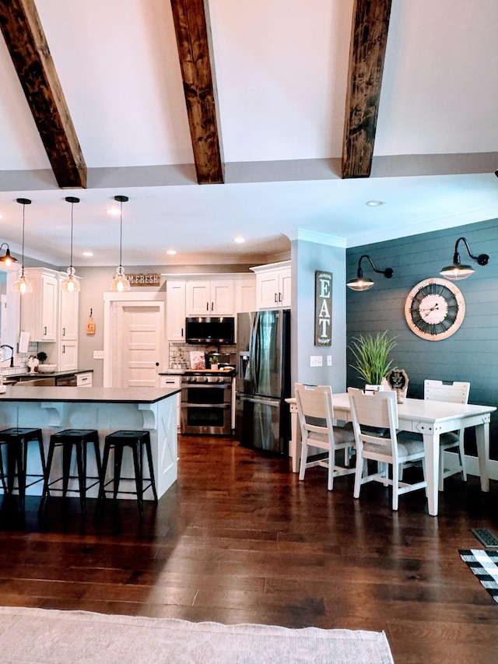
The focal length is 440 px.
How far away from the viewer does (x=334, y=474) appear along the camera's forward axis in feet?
13.3

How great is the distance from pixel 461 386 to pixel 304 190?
251cm

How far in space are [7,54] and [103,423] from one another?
9.38 feet

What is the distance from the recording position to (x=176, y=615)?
218cm

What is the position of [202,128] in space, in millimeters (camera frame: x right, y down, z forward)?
(-339, -1493, 3248)

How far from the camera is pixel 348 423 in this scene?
15.3 feet

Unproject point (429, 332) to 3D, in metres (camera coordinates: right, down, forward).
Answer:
(2.01, 0.00, 4.94)

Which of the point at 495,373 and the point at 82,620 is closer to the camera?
the point at 82,620

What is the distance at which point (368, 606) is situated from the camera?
227 centimetres

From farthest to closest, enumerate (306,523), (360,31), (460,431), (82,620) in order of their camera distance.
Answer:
(460,431) > (306,523) > (360,31) > (82,620)

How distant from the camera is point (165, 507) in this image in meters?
3.61

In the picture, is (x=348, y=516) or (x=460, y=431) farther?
(x=460, y=431)

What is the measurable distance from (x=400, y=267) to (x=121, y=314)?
448cm

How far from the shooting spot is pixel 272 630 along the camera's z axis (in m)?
2.06

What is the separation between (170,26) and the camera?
9.50 feet

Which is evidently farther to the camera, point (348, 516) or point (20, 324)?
point (20, 324)

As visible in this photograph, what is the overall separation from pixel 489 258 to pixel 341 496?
2.76 meters

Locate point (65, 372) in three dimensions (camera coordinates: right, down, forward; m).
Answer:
(-2.75, 0.61, 6.64)

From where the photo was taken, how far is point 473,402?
457cm

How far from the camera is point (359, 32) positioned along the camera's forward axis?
2.71 m

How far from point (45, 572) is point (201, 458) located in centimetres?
268

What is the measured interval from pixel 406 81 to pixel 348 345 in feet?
10.8

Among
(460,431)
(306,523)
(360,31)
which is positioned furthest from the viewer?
(460,431)
